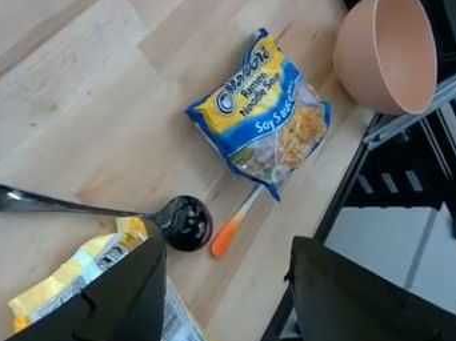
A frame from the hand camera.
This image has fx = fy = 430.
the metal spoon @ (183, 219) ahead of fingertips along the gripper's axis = 21.9 cm
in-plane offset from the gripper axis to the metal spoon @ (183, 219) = left 1.8 cm, down 9.4 cm
